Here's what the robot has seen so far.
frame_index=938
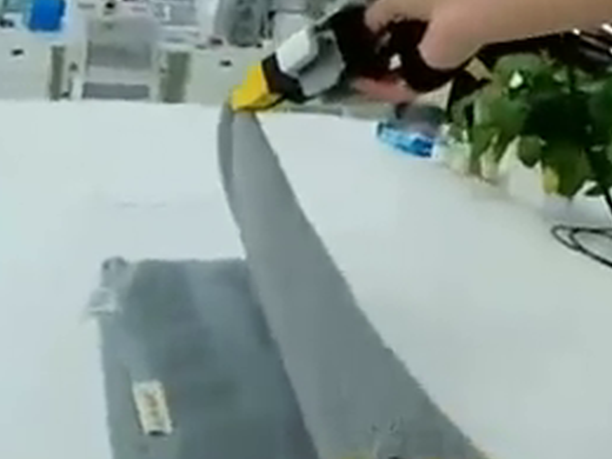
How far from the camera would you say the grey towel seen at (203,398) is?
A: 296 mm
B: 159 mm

A: 296 mm

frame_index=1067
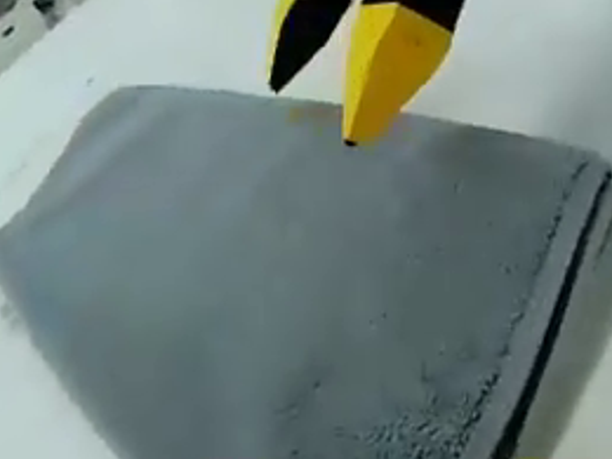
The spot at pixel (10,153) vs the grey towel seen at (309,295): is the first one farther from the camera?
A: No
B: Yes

B: Yes

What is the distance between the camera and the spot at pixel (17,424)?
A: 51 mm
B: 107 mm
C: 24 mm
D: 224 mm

D: 224 mm

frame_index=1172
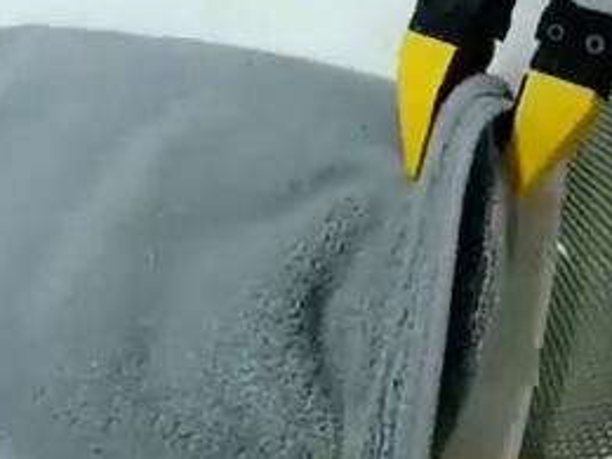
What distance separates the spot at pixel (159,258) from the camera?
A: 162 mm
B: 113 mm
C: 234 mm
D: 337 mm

A: 162 mm

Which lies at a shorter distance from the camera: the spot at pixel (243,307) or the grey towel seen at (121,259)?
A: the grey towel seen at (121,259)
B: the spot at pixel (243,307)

B: the spot at pixel (243,307)

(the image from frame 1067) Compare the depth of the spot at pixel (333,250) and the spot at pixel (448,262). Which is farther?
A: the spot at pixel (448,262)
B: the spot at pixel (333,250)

B: the spot at pixel (333,250)

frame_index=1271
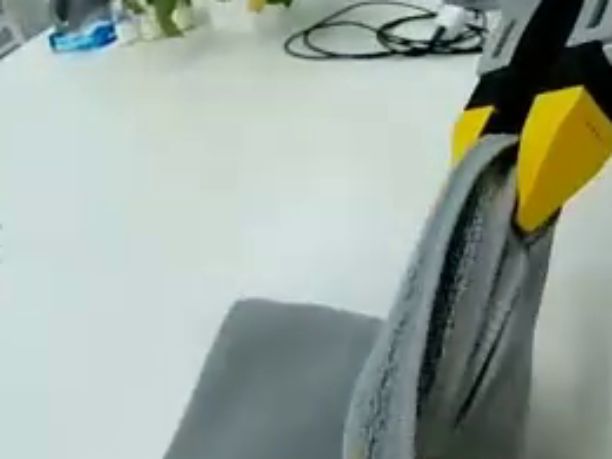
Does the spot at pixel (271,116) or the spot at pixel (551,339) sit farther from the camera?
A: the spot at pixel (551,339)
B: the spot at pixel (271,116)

B: the spot at pixel (271,116)

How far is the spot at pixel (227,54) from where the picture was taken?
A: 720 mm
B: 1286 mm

A: 720 mm

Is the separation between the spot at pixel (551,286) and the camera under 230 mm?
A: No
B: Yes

A: No

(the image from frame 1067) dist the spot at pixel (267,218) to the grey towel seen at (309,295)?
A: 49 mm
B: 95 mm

A: 49 mm

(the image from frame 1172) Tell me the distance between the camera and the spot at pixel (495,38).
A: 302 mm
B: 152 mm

B: 152 mm

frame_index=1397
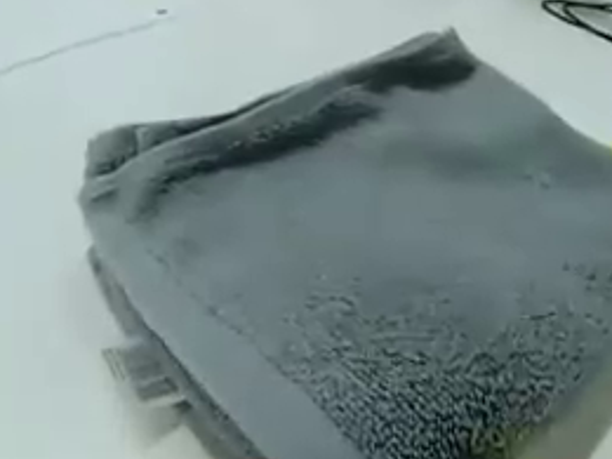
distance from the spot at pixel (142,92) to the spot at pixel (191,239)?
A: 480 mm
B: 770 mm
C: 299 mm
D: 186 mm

D: 186 mm

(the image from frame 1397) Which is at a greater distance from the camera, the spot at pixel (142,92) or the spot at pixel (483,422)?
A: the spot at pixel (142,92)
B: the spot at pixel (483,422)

A: the spot at pixel (142,92)

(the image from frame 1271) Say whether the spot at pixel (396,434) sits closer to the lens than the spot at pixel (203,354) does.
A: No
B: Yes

B: Yes

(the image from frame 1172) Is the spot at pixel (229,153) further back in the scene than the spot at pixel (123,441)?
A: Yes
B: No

A: Yes

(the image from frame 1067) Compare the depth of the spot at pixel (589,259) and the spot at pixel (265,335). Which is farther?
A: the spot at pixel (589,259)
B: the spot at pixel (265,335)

B: the spot at pixel (265,335)

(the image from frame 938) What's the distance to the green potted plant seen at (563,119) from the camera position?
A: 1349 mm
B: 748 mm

B: 748 mm

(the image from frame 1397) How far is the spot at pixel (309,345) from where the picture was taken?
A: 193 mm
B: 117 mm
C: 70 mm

B: 117 mm

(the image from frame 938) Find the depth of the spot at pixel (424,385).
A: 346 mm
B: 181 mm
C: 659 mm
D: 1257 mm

A: 346 mm

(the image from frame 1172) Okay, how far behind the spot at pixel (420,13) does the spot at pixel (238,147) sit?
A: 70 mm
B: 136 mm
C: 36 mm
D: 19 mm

C: 36 mm

